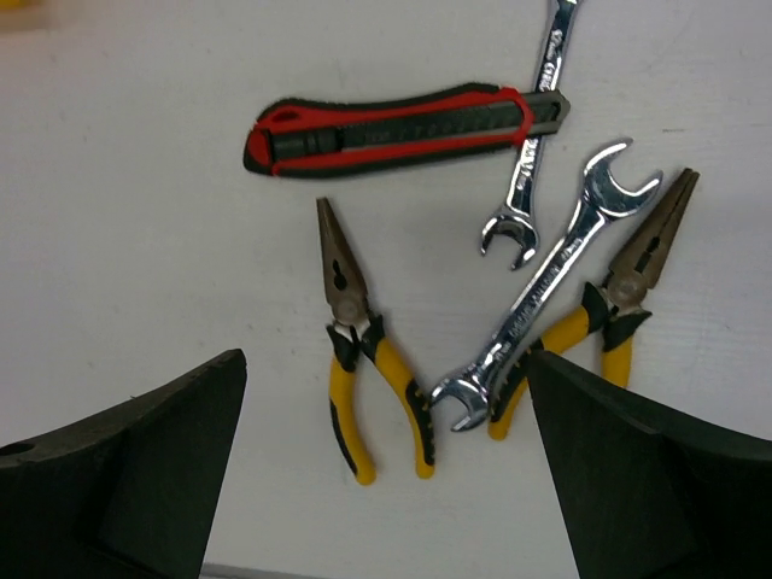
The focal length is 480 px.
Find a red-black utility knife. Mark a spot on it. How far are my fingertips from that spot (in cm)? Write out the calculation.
Where the fingertips would meet: at (385, 367), depth: about 14.9 cm
Red-black utility knife: at (302, 138), depth: about 23.1 cm
Ahead = object depth - fingertip depth = 23.1 - 14.9 = 8.2 cm
Right of the fingertips: about -4.2 cm
Down from the fingertips: about -9.9 cm
Total distance = sqrt(ahead^2 + right^2 + down^2) = sqrt(8.2^2 + (-4.2)^2 + (-9.9)^2) = 13.5 cm
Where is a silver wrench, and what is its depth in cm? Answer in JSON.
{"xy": [607, 202], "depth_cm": 22.4}
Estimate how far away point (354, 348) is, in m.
0.26
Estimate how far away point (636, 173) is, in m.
0.22
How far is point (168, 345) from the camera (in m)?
0.29
